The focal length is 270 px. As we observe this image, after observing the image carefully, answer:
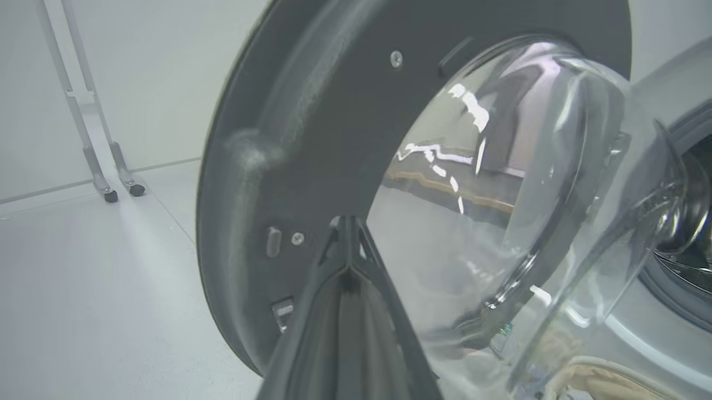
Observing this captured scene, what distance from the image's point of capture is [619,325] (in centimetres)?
39.7
